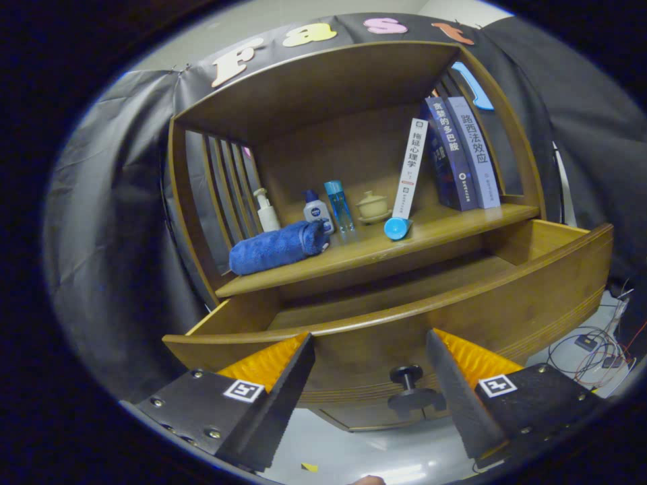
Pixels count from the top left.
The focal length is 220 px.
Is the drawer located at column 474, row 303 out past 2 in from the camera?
yes
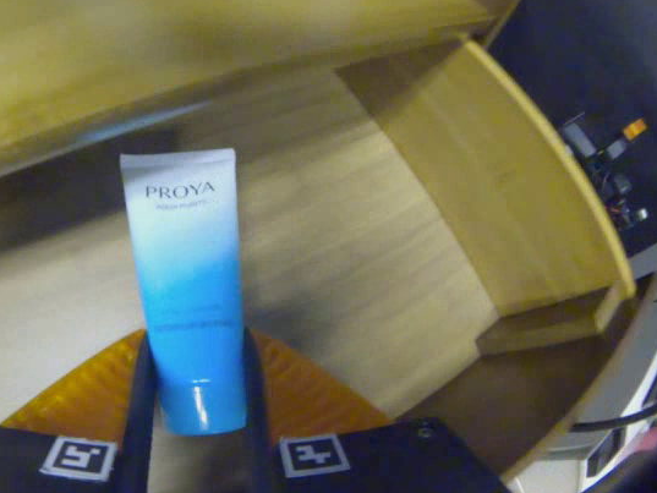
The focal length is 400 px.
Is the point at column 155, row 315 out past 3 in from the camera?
yes
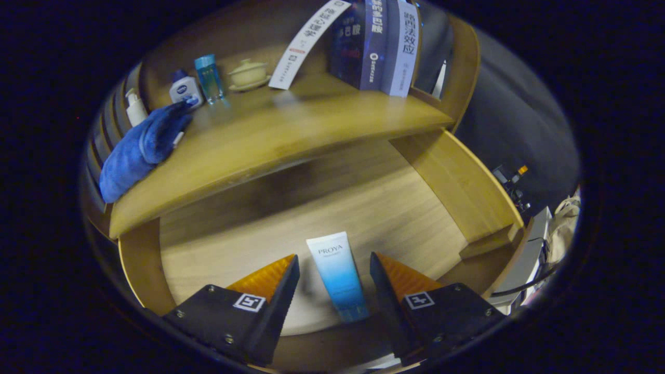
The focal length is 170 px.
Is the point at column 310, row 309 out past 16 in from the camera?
no
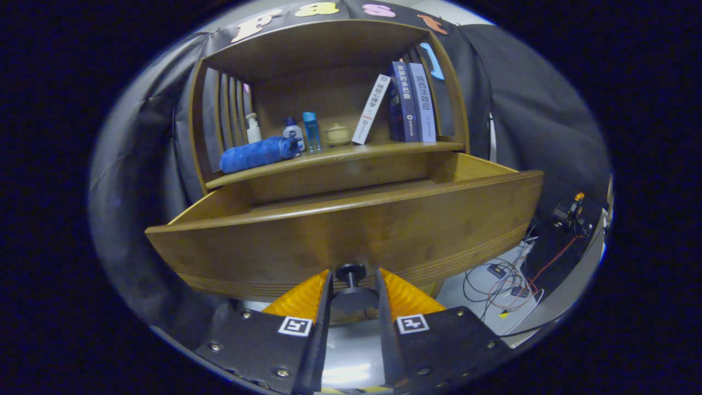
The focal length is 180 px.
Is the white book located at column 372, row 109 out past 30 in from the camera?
no
